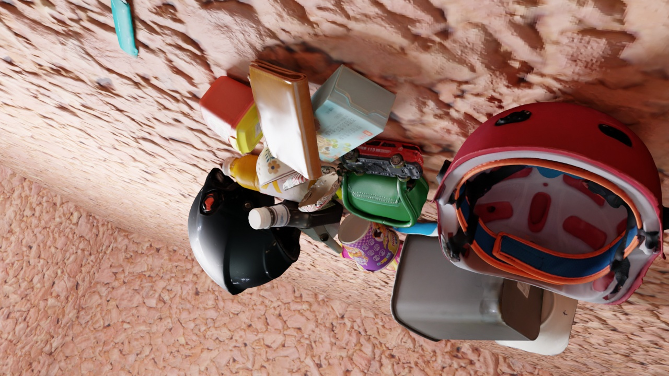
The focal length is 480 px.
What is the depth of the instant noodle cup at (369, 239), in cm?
100.7
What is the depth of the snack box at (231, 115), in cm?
66.5
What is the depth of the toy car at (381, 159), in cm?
67.0
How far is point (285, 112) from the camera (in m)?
0.569
